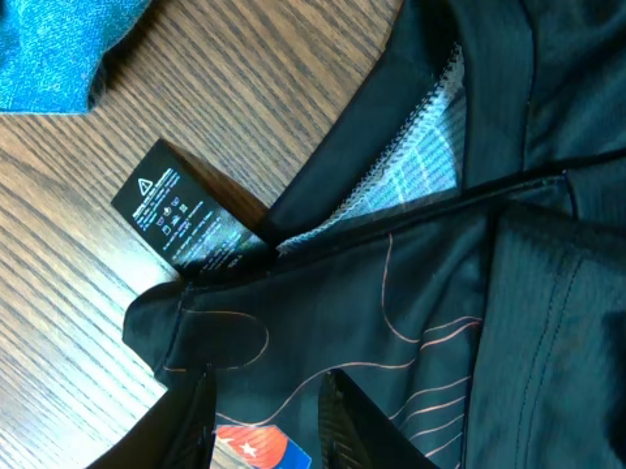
1. If I want the fingers aimed exactly at the black tag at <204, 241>, how do I shift them without going forward, in m? A rough figure will do.
left by 0.02 / up by 0.01
2. Tell me the along-axis distance from the gripper's tips to the black tag. Give it in m. A rough figure will do. Just the number.
0.05
3. What's the remaining forward stroke to the black garment at <491, 305>, in m? A rough figure will do. Just the number.
0.03
4. For the light-blue garment at <9, 52>, give the up-or-down offset from the gripper's boresight in the wrist image. Give it in m. A rough figure will do.
up by 0.07
5. Is the black garment at <491, 305> on the gripper's right or left side?
right
6. From the wrist camera, does the light-blue garment at <9, 52> show up left or right of the gripper?
left
